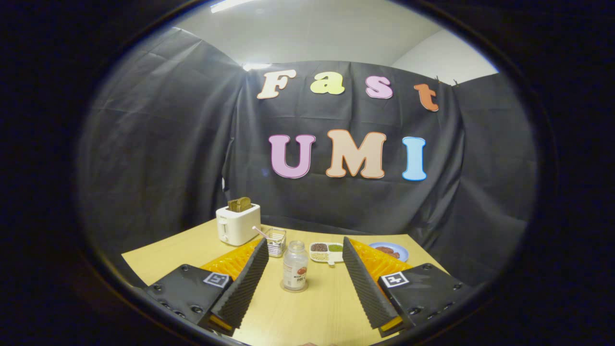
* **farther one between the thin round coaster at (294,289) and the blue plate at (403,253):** The blue plate.
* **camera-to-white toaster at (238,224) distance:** 21 inches.
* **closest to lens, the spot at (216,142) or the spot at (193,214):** The spot at (193,214).
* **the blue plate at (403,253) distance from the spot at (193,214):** 46 inches.
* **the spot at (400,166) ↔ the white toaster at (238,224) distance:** 34 inches.
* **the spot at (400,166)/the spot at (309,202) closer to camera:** The spot at (400,166).
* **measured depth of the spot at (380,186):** 32 inches.
